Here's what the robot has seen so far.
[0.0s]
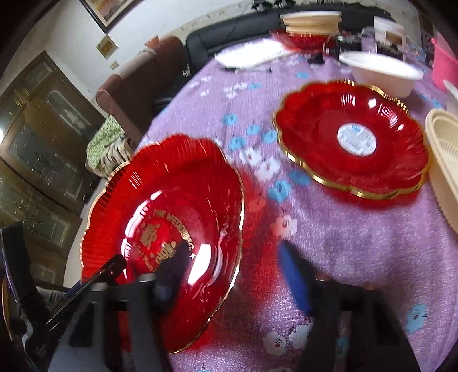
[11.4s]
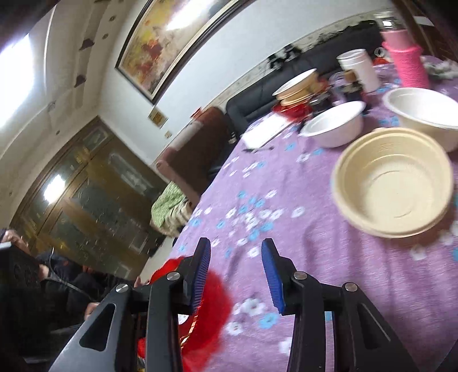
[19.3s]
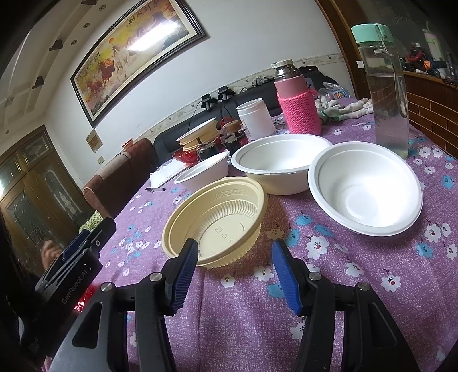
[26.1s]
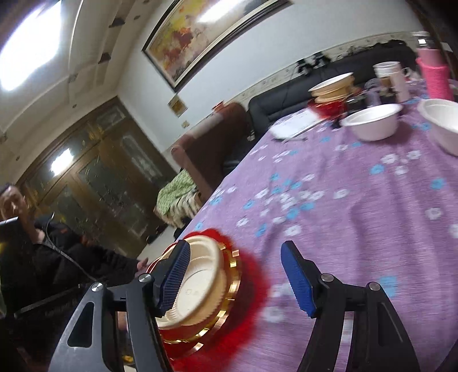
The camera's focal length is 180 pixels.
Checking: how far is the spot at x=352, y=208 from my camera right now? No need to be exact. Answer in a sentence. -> From where the picture was taken, the spot at x=352, y=208 is about 183 millimetres away.
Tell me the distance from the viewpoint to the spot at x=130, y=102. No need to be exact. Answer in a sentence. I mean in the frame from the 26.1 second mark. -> Along the camera's viewing axis, the spot at x=130, y=102 is 2596 millimetres out.
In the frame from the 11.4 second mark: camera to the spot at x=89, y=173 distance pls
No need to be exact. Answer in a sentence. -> The spot at x=89, y=173 is at a depth of 2300 millimetres.
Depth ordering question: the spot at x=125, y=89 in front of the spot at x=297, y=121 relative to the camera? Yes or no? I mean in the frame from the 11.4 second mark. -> No
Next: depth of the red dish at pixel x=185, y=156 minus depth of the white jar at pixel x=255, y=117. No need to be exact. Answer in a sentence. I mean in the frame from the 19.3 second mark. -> Along the optical axis, the red dish at pixel x=185, y=156 lies beyond the white jar at pixel x=255, y=117 by 68 millimetres.
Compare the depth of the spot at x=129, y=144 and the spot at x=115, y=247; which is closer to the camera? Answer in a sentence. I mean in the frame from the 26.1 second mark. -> Comparing how far the spot at x=129, y=144 and the spot at x=115, y=247 are from the camera, the nearer is the spot at x=115, y=247.
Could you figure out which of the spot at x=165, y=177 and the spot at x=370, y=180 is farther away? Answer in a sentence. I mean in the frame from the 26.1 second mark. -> Of the spot at x=165, y=177 and the spot at x=370, y=180, the more distant from the viewpoint is the spot at x=165, y=177.
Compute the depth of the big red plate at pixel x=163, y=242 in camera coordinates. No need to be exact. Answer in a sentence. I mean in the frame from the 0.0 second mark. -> Measured from the camera, the big red plate at pixel x=163, y=242 is 161 millimetres away.
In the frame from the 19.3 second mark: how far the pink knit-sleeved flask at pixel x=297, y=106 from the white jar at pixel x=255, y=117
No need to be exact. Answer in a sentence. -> Measured point to point, the pink knit-sleeved flask at pixel x=297, y=106 and the white jar at pixel x=255, y=117 are 152 millimetres apart.
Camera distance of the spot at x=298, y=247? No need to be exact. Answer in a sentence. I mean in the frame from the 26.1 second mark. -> The depth of the spot at x=298, y=247 is 194 millimetres.
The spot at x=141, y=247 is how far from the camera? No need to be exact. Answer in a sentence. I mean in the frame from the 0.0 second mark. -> The spot at x=141, y=247 sits 166 millimetres from the camera.
